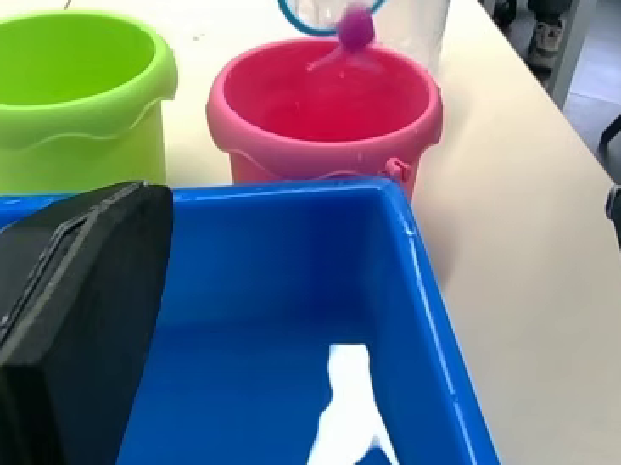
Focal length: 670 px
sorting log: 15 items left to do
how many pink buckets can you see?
just one
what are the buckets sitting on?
they're sitting on a pale, off-white tabletop.
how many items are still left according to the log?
there are 15 items left to do.
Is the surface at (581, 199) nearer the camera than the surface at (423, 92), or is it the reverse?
the surface at (423, 92)
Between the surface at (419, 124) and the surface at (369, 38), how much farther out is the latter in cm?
5.3 centimeters
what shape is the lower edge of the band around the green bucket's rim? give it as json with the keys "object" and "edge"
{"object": "green bucket", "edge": "wavy"}
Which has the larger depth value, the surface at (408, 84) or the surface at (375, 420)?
the surface at (408, 84)
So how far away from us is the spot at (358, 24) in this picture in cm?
32.4 centimeters
